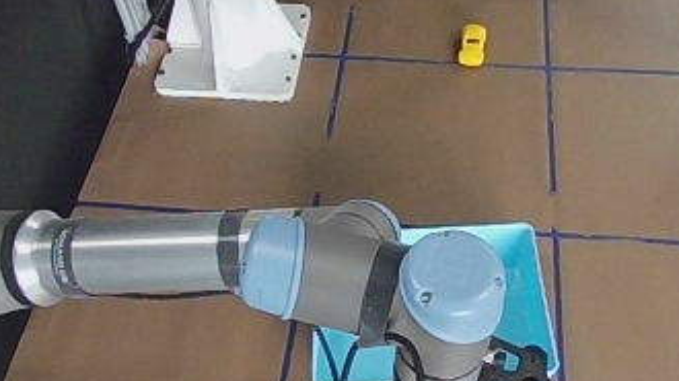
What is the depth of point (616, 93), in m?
1.43
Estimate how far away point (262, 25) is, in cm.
141.9
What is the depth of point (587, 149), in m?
1.34
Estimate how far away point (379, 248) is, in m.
0.56
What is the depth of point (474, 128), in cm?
137.4
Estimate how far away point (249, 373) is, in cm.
109.4
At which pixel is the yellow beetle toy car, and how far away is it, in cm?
(474, 36), 146.4 cm
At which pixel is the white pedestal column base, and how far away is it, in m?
(227, 31), 1.371 m
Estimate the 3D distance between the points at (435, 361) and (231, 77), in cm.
100.6
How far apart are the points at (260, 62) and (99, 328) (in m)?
0.59
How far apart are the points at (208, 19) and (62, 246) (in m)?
0.76
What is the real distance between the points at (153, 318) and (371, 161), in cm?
44.7
